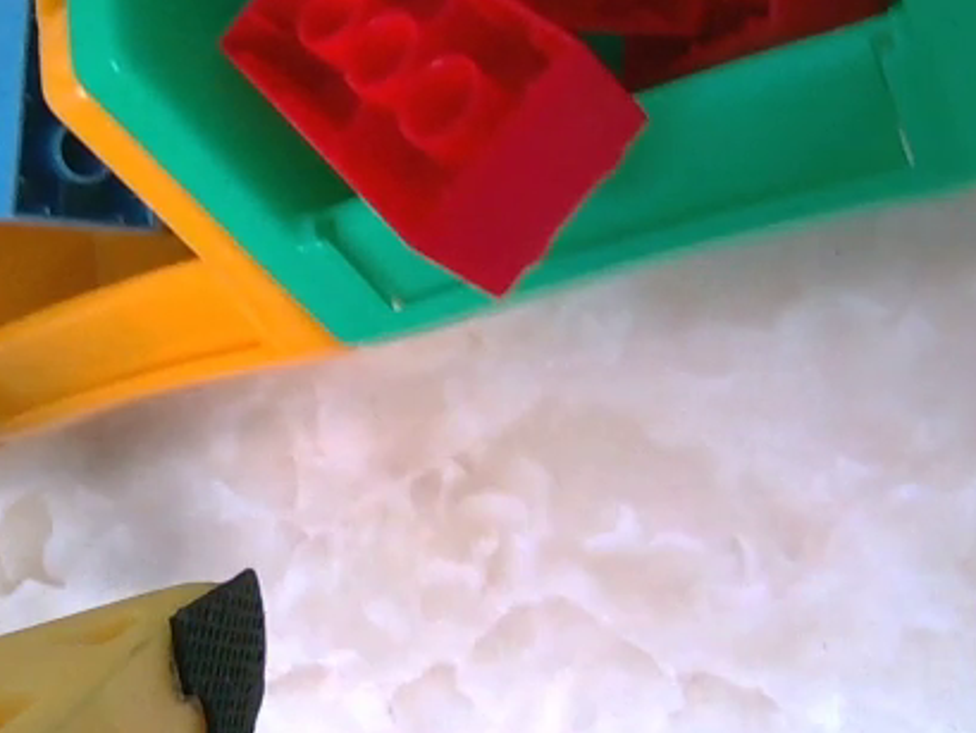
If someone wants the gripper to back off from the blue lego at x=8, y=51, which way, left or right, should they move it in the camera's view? right
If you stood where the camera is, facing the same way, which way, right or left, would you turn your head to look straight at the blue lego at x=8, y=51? left
